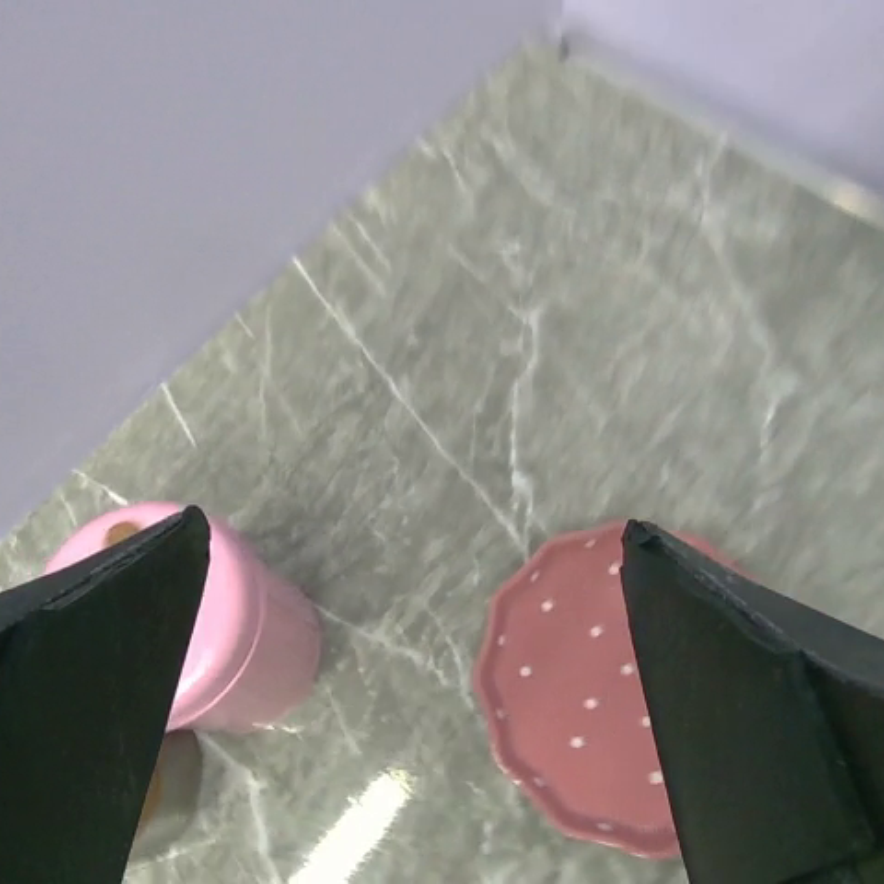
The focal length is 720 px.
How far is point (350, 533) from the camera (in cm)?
51.2
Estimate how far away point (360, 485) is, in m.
0.525
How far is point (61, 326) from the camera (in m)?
0.470
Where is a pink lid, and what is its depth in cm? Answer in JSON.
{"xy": [220, 643], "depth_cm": 32.7}
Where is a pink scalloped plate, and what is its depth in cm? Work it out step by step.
Location: (560, 695)
Edge pixels: (539, 551), (588, 838)
Apparent span = sqrt((588 - 539)**2 + (838 - 551)**2) = 291 px
Actual span ~ 17.0 cm
Distance = focal length * actual span / apparent span = 720 * 17.0 / 291 = 42.1 cm
